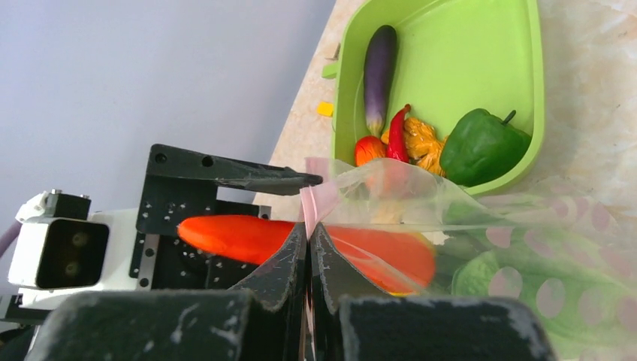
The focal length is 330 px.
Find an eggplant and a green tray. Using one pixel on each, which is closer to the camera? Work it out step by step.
Eggplant: at (381, 54), depth ≈ 53.2 cm
Green tray: at (469, 67), depth ≈ 45.2 cm
Depths: 45.2 < 53.2
Closer to the camera: green tray
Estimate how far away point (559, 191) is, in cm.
34.0
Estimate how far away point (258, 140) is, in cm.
80.6
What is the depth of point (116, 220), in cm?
22.1
